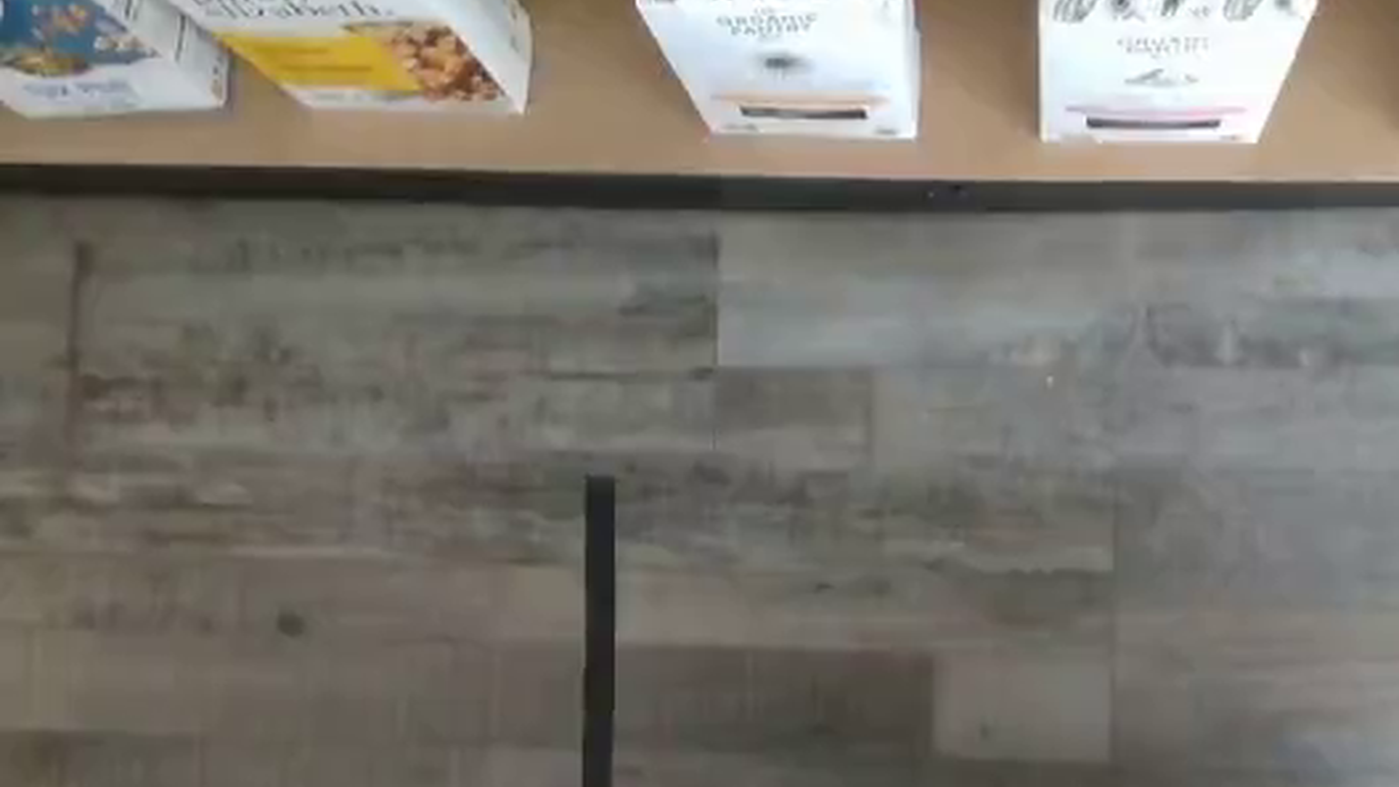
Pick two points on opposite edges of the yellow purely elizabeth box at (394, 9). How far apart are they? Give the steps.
True size ≈ 17.9 cm
Edges: (181, 9), (520, 9)
Apparent size = 520 - 181 = 339 px
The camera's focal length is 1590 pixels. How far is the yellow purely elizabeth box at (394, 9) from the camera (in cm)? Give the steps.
Depth = focal length * true size / apparent size = 1590 * 17.9 / 339 = 84.0 cm
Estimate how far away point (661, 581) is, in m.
0.98
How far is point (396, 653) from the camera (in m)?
1.00
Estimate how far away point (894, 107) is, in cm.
86.6
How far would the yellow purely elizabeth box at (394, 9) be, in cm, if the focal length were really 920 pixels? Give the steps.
Depth = focal length * true size / apparent size = 920 * 17.9 / 339 = 48.6 cm
